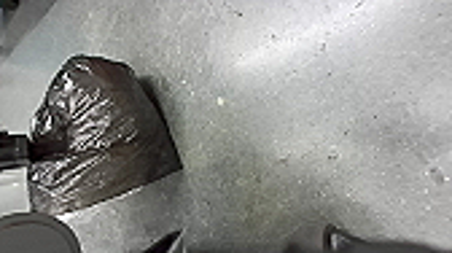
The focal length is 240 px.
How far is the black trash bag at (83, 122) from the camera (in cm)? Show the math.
Physical span ~ 26.8 cm
Edge pixels: (62, 66), (111, 197)
Span in pixels = sqrt((111 - 62)**2 + (197 - 66)**2) = 140 px
Depth = focal length * physical span / span in pixels = 240 * 26.8 / 140 = 45.9 cm
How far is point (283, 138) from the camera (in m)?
0.435
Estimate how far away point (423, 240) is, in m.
0.329
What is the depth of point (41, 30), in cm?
97.2
